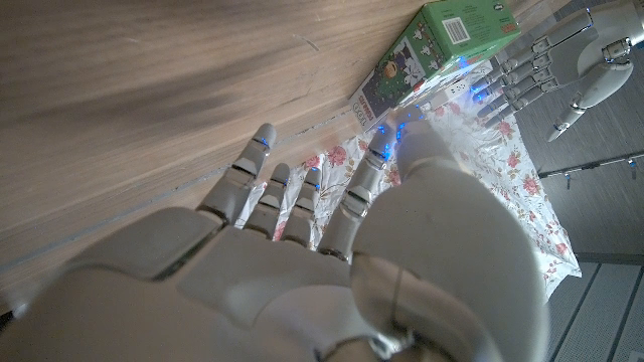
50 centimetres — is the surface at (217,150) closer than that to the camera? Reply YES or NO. YES
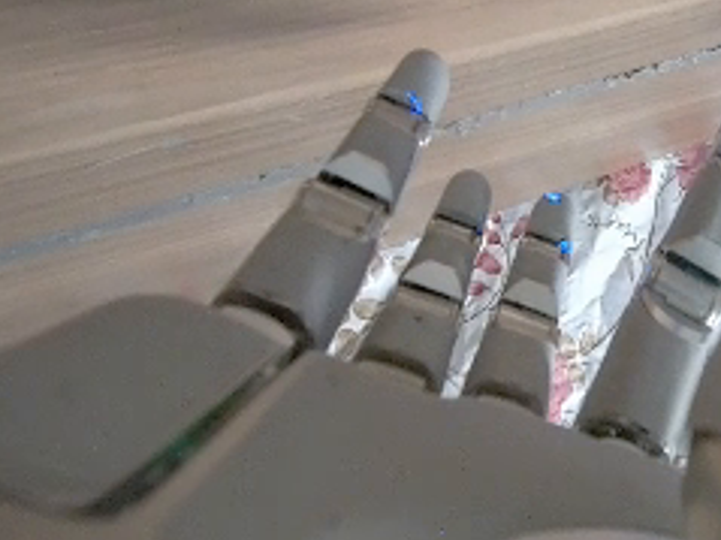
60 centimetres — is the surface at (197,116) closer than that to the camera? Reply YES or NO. YES
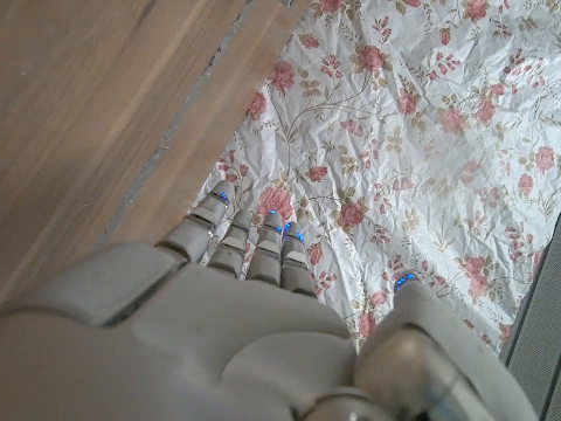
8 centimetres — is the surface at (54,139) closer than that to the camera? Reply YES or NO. NO
